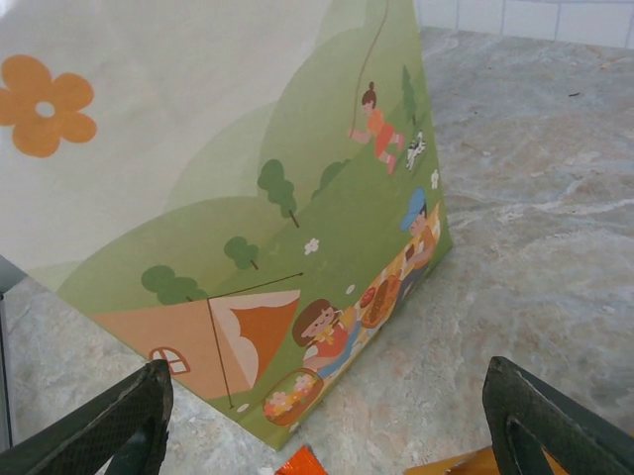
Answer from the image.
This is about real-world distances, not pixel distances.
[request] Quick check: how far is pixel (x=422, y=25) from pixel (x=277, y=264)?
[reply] 60.5 cm
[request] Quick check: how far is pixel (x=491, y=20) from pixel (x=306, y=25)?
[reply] 52.2 cm
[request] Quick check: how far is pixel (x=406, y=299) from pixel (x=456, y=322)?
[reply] 4.0 cm
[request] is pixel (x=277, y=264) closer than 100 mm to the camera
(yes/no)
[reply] no
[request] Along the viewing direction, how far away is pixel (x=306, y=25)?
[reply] 13.4 cm
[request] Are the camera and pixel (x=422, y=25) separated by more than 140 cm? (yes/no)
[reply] no
